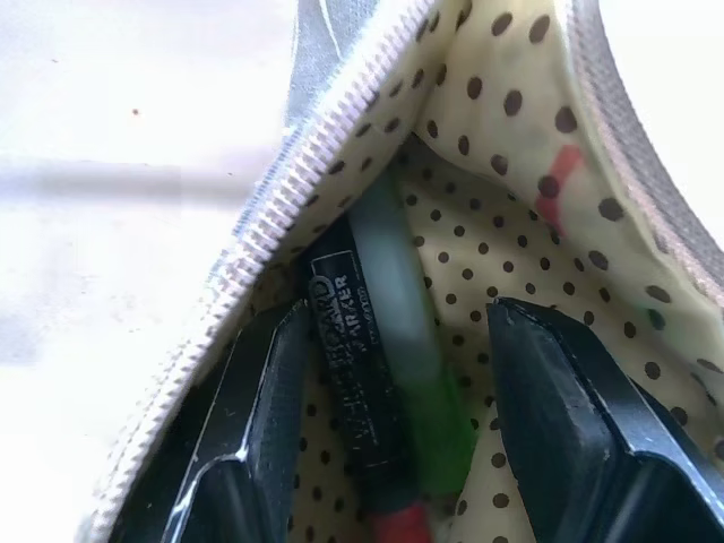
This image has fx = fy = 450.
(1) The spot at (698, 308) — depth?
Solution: Estimated at 6.4 cm.
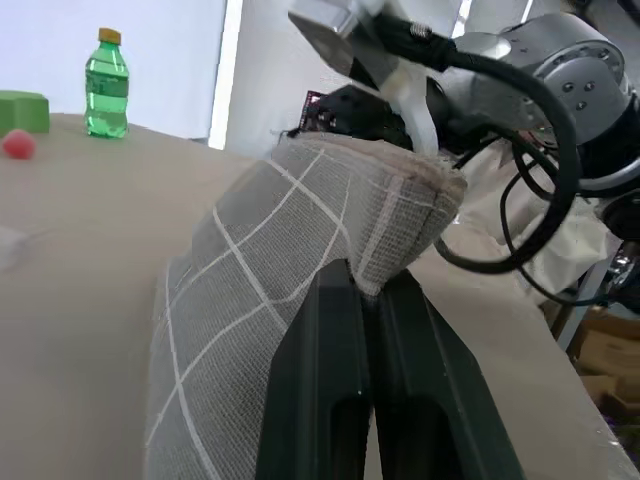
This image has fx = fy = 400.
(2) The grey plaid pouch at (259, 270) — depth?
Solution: Estimated at 13.2 cm.
